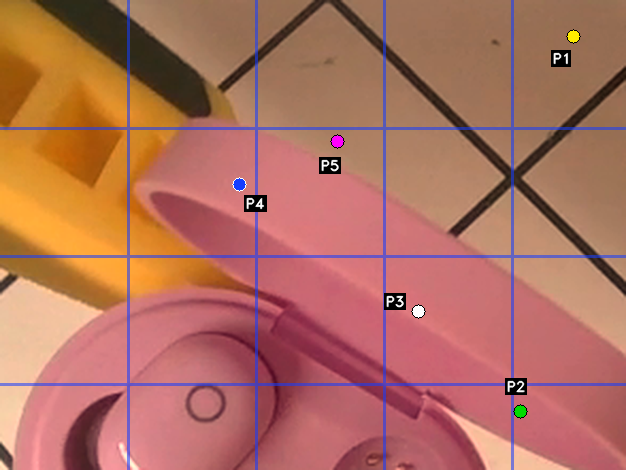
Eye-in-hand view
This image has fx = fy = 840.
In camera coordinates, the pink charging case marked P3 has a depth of three inches.
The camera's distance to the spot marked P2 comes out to four inches.
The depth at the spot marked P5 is twelve inches.
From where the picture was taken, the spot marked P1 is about twelve inches away.
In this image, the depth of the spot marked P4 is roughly three inches.
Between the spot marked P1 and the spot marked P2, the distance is ten inches.
